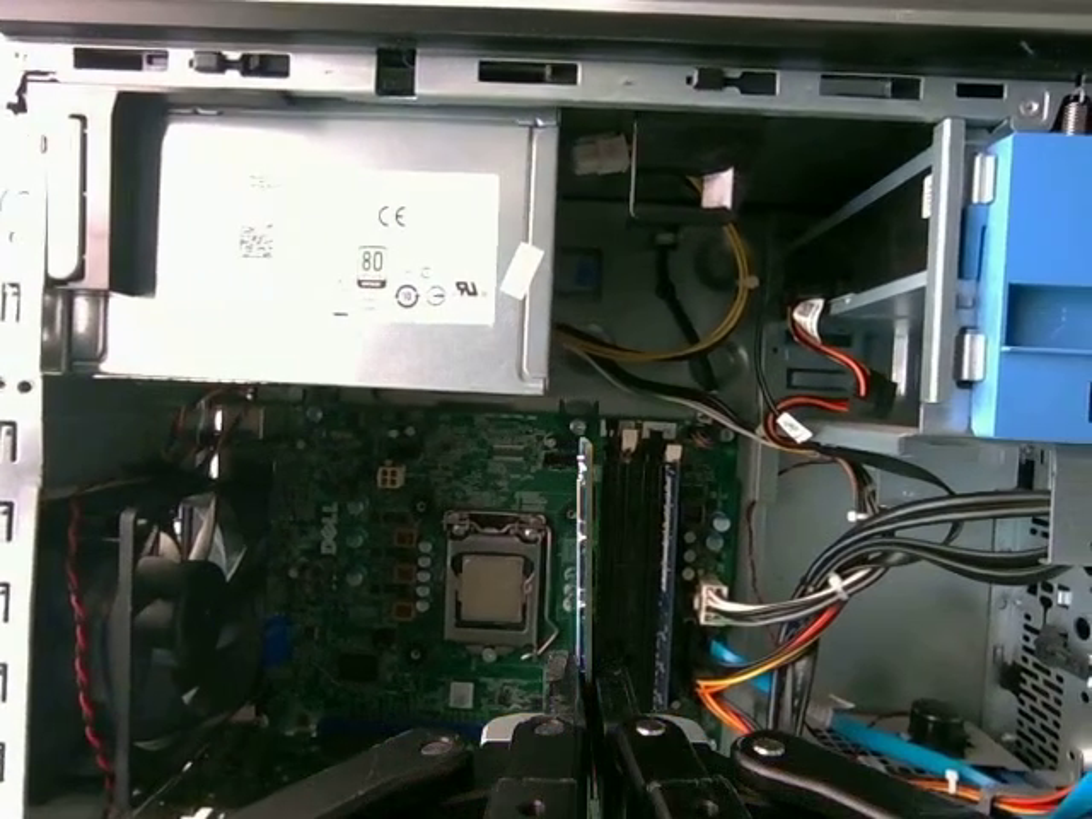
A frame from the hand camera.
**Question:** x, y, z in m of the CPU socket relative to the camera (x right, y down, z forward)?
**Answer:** (-0.024, 0.063, 0.332)

